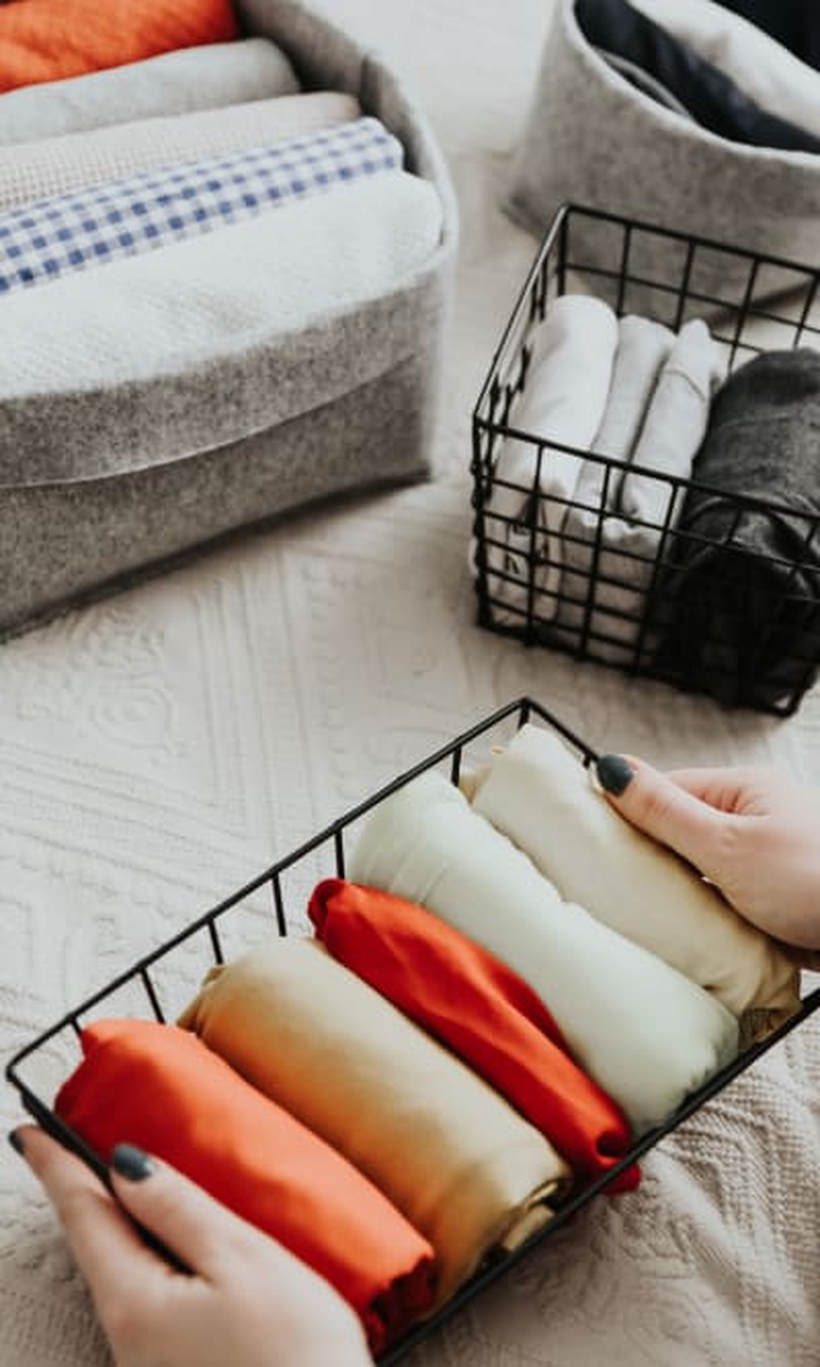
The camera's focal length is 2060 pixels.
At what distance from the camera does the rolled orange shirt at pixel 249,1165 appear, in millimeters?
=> ~757 mm
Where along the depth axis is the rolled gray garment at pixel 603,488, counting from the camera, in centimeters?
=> ~107.0 cm
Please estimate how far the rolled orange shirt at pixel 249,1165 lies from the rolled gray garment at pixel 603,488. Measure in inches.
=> ~17.6 in
